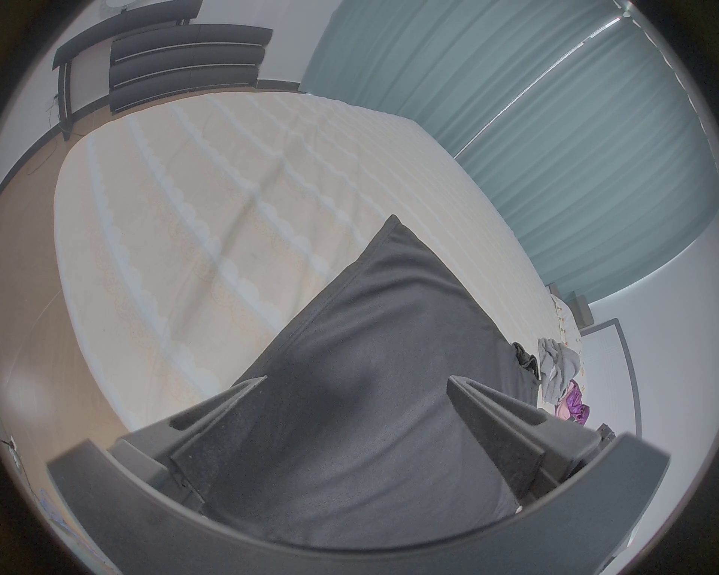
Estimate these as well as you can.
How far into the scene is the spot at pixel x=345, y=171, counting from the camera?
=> 0.299 metres.
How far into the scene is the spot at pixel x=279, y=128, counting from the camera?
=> 0.265 metres.
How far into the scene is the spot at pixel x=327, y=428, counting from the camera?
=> 0.138 metres.
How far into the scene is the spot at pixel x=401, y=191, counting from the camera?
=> 0.364 metres.
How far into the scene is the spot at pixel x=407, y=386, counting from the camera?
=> 0.191 metres.
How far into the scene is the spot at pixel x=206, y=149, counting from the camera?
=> 0.181 metres.
